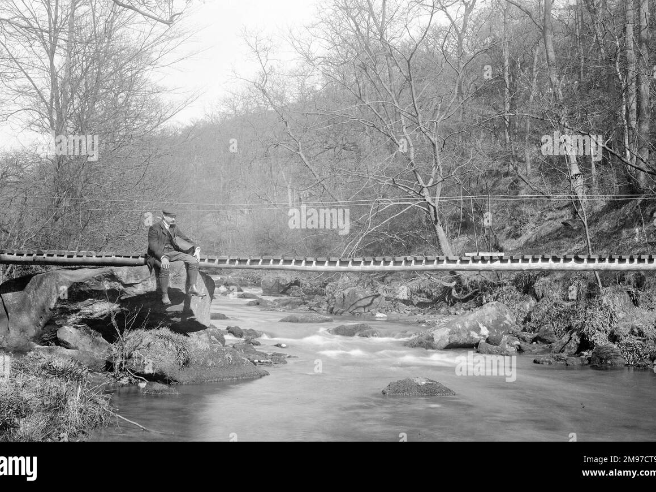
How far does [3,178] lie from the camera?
63.7 feet

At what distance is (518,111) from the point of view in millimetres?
24925

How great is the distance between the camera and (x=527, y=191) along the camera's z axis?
25.6m

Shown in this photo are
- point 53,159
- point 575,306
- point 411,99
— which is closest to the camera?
point 575,306

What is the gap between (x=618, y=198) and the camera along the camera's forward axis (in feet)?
67.8

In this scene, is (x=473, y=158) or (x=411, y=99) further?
(x=411, y=99)

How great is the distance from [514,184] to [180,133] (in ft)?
48.9

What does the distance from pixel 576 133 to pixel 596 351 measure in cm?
984

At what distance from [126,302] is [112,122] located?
1064 cm

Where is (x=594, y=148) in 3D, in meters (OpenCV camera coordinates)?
(8.56, -3.13, 21.74)

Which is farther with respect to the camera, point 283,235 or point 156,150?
point 283,235

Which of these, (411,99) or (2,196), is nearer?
(2,196)

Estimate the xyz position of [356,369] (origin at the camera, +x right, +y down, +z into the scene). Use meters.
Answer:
(0.63, 2.71, 14.85)

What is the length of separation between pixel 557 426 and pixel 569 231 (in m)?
12.9

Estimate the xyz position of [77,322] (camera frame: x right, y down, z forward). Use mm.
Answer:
(-5033, 1541, 13480)

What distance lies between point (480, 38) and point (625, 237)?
565 inches

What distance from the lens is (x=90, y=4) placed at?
23064 millimetres

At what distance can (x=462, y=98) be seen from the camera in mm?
25509

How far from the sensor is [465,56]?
29.0 metres

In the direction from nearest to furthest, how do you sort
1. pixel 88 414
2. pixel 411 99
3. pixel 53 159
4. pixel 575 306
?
pixel 88 414 < pixel 575 306 < pixel 53 159 < pixel 411 99

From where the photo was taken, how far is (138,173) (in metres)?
22.5

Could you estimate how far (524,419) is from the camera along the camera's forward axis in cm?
1101

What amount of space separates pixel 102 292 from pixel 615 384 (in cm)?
1001
